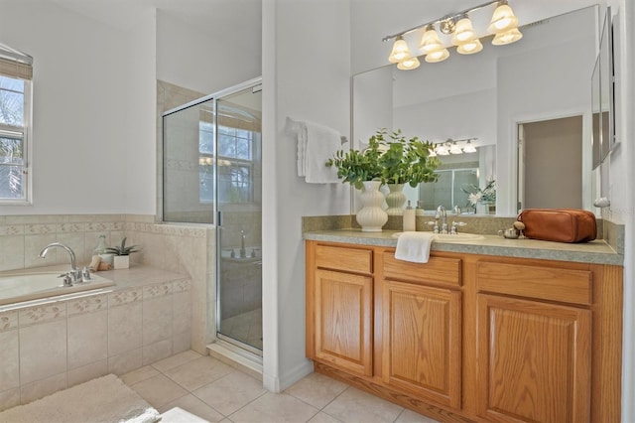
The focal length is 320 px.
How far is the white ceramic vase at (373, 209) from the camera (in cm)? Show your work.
Edge pixels: (372, 180), (372, 232)
Real size: about 33.7 cm
Apparent size = 232 - 180 = 52 px
Depth = focal length * real size / apparent size = 320 * 33.7 / 52 = 207.4 cm
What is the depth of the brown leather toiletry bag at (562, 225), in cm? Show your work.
Edge pixels: (518, 220), (596, 220)
Real size: about 34.6 cm
Apparent size = 596 - 518 = 78 px
Depth = focal length * real size / apparent size = 320 * 34.6 / 78 = 141.9 cm
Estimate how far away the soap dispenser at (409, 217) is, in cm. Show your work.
Edge pixels: (409, 200), (409, 231)
Real size: about 20.4 cm
Apparent size = 231 - 200 = 31 px
Depth = focal length * real size / apparent size = 320 * 20.4 / 31 = 210.6 cm
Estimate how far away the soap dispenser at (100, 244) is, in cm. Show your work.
Edge pixels: (104, 234), (97, 255)
Real size: about 19.9 cm
Apparent size = sqrt((104 - 97)^2 + (255 - 234)^2) = 22 px
Depth = focal length * real size / apparent size = 320 * 19.9 / 22 = 289.5 cm
